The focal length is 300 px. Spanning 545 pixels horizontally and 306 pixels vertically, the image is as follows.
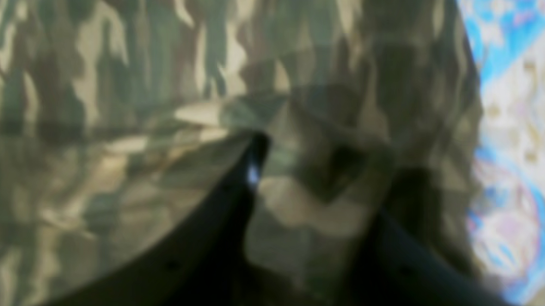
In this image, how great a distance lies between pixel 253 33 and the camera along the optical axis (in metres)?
0.167

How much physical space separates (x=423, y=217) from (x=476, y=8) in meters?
0.131

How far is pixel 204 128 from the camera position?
6.53 inches

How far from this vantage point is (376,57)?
0.518 ft

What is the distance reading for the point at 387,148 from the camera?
155 mm

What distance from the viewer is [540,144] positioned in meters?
0.165

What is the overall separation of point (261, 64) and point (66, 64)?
115 mm

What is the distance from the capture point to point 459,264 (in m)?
0.159

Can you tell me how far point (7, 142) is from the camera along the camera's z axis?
0.188 m

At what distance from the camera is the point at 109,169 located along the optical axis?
177mm

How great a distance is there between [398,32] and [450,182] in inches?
3.31

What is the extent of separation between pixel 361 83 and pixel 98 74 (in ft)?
0.494

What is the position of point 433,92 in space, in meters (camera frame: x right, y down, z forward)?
(0.086, -0.032, 0.154)

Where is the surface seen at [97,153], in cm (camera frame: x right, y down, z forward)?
(-10.2, 0.0, 17.9)

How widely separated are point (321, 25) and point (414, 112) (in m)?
0.068

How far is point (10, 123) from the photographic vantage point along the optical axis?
0.614 ft

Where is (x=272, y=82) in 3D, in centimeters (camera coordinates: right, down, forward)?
(0.0, -3.8, 16.4)

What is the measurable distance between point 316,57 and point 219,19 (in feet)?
0.191
